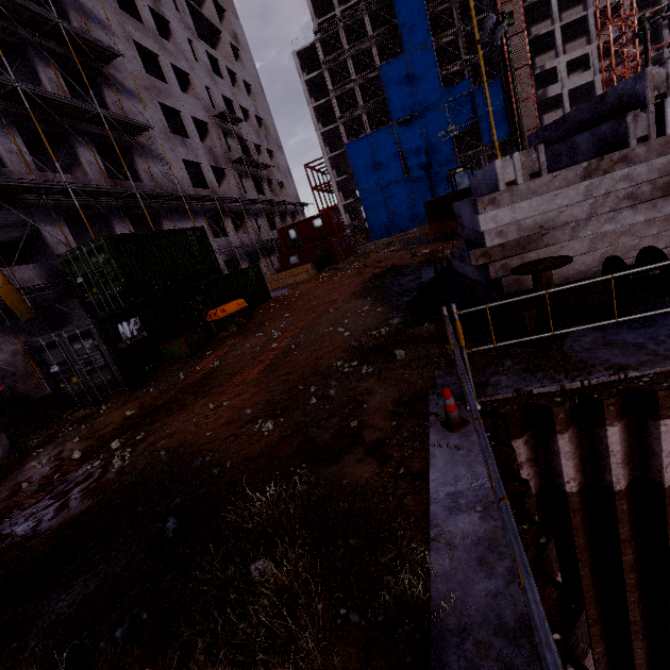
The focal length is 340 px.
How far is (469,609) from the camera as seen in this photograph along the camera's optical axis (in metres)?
2.26

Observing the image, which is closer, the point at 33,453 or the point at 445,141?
the point at 33,453

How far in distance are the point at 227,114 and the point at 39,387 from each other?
28.5 meters

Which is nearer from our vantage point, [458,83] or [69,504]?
[69,504]

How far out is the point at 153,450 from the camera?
251 inches

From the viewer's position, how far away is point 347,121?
56918 mm

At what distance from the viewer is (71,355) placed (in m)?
10.8

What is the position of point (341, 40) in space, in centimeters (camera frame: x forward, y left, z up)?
(5261, -104, 4527)

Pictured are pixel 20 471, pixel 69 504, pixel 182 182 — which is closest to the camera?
pixel 69 504

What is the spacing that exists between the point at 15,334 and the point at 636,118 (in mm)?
18948

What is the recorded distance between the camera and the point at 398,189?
56.3 m

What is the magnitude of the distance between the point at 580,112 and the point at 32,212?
788 inches

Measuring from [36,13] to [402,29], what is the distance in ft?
164

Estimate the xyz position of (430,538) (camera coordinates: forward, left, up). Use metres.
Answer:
(2.84, -0.79, -1.70)

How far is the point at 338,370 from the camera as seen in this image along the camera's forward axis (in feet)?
23.3

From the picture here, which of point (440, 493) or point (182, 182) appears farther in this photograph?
point (182, 182)

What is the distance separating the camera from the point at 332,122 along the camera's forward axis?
6785cm

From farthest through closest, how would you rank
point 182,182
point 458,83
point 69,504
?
point 458,83
point 182,182
point 69,504

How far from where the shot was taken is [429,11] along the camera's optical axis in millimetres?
49121

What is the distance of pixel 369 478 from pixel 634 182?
6.35 metres

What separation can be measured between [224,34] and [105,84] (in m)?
27.4

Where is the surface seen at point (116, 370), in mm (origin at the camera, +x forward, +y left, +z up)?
(10899, 7008, -1149)

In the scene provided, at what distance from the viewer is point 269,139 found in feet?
149
